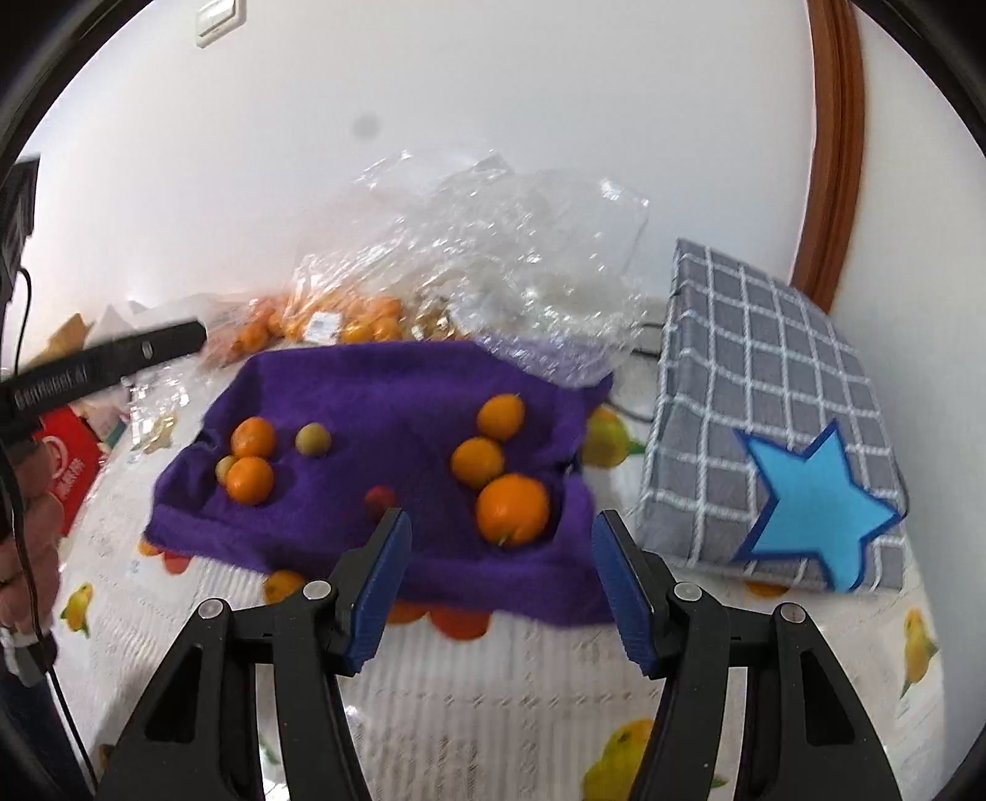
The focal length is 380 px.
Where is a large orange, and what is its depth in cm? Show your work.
Pixel: (513, 510)
Edges: (476, 509), (550, 509)
Size in pixels = 550 − 476 = 74 px
Physical size ≈ 4.2 cm
Depth = focal length × physical size / size in pixels = 380 × 4.2 / 74 = 21.6 cm
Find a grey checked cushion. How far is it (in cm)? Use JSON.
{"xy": [771, 382], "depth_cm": 26.5}
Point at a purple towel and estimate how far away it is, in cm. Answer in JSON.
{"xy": [395, 401], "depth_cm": 32.6}
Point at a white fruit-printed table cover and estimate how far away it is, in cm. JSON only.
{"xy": [493, 691], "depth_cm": 16.5}
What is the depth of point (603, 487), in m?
0.259
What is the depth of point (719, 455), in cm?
24.1
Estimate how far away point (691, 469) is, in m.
0.236
